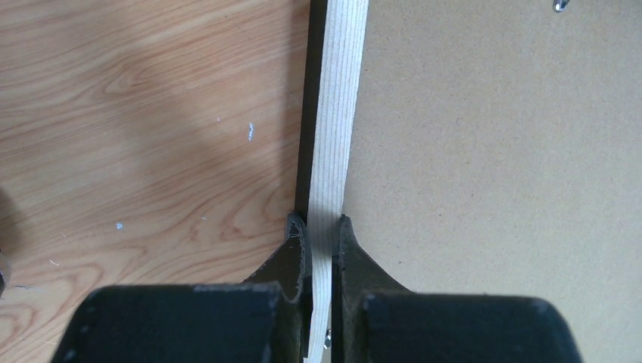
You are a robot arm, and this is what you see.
Estimate depth: the surface at x=79, y=69. (Unit: cm) Reply in plain English.
The camera is 10.8 centimeters from the surface at x=79, y=69.

Tell me the distance between the surface at x=359, y=119 and the surface at x=79, y=69. (Unit: cm) Reply in plain English.
10.5 centimeters or so.

So which is further, the surface at x=25, y=144 or the surface at x=497, y=88? Reply in plain English.
The surface at x=497, y=88.

